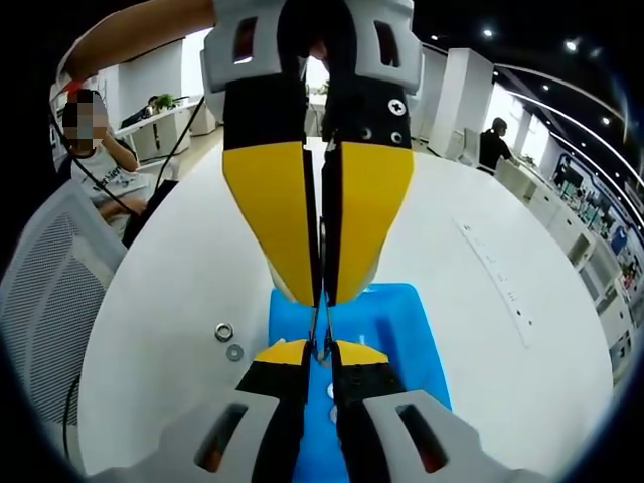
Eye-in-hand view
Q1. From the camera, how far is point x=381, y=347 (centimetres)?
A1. Roughly 18.0 cm.

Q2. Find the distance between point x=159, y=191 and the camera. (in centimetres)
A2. Its depth is about 68.6 cm.

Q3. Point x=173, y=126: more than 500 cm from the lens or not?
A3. no

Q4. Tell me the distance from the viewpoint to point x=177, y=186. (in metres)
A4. It's roughly 0.364 m from the lens.

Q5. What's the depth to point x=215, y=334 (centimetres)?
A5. Somewhere near 17.2 cm.

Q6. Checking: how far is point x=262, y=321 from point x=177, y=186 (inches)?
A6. Straight line: 14.4 in.

